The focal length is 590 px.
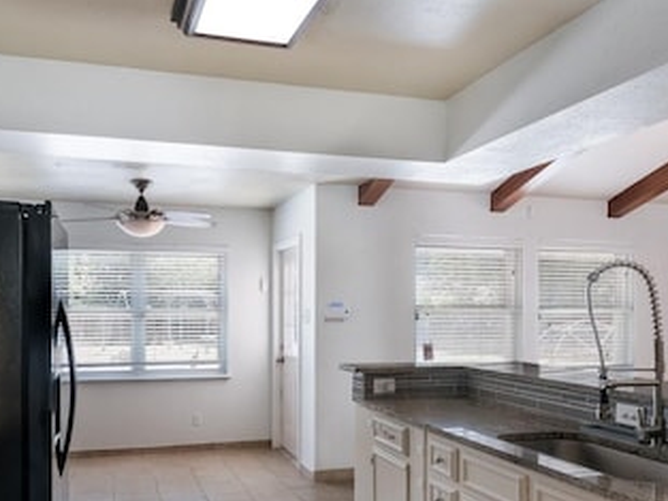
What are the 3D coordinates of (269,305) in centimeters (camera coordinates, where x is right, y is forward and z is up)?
(-68, 601, -59)

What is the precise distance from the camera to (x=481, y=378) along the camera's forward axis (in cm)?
338

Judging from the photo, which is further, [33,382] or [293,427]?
[293,427]

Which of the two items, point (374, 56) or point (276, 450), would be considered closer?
point (374, 56)

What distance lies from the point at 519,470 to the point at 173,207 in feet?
14.6

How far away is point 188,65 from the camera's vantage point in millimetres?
2819

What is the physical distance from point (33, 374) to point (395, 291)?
3.59 m

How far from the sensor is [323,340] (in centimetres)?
483

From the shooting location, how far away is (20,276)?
6.28 feet

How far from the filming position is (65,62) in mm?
2692

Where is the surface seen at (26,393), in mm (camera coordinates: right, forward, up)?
(-1060, 1884, -492)

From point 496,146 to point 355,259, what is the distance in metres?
2.05

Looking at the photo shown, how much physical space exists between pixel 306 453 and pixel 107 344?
2204mm

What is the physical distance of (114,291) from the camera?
5.53 meters

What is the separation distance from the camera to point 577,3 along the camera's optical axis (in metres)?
2.49

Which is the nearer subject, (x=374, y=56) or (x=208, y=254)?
(x=374, y=56)

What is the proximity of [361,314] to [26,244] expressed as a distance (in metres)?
3.35

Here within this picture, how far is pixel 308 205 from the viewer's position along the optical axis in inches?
198

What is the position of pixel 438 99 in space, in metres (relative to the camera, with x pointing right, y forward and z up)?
(0.54, 3.43, 0.80)

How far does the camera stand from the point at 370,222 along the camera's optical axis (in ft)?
16.8

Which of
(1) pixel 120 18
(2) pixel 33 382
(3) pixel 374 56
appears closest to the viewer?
(2) pixel 33 382

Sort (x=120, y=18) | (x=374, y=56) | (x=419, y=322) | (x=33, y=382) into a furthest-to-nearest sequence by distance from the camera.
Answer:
1. (x=419, y=322)
2. (x=374, y=56)
3. (x=120, y=18)
4. (x=33, y=382)

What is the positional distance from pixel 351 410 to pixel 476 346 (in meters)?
1.36
